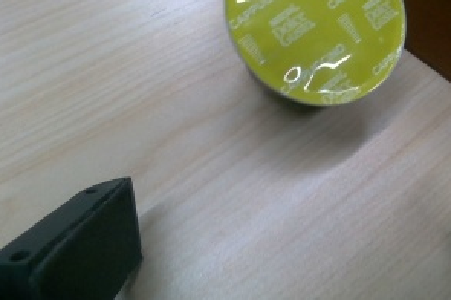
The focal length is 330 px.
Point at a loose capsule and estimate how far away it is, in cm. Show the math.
Position in the image: (315, 37)
Edge pixels: (236, 45), (402, 45)
Apparent size = 402 − 236 = 166 px
True size ≈ 5.0 cm
Distance = focal length × true size ÷ apparent size = 330 × 5.0 ÷ 166 = 9.9 cm
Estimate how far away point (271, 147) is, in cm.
11.7
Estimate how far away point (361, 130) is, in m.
0.120
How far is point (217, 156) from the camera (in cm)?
11.6
